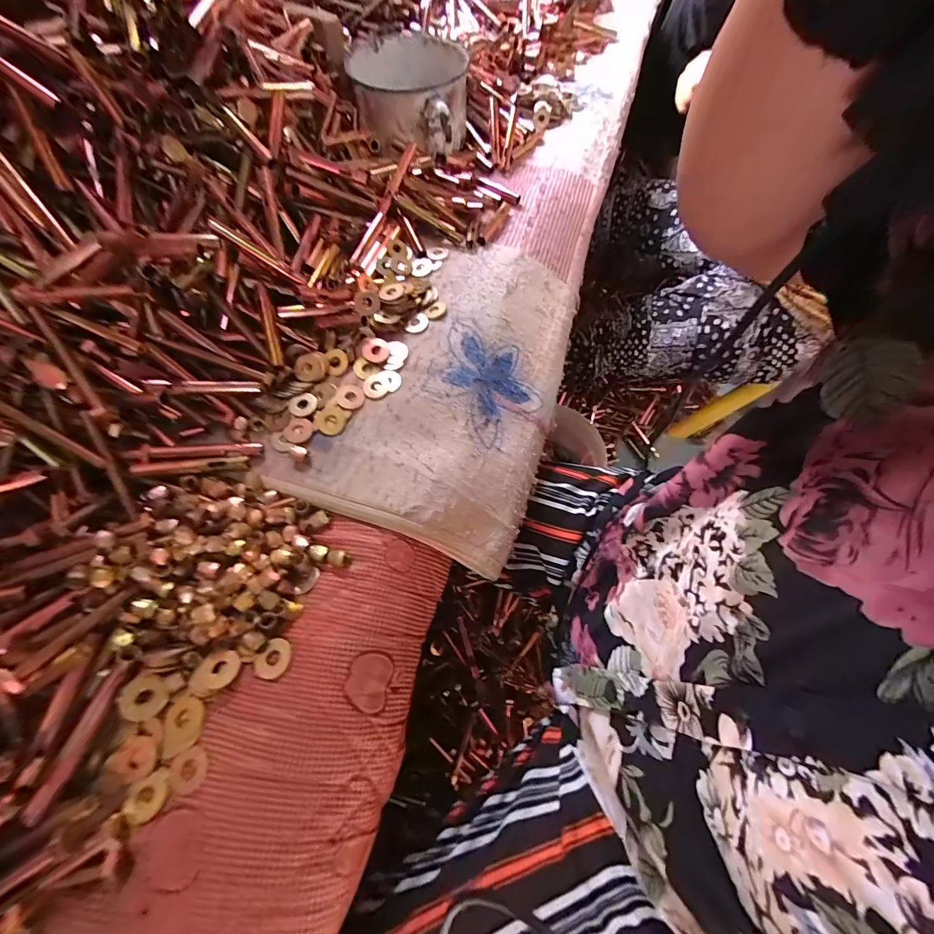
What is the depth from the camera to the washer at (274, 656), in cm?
26.8
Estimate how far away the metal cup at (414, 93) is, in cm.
49.3
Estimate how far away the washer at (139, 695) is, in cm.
25.7
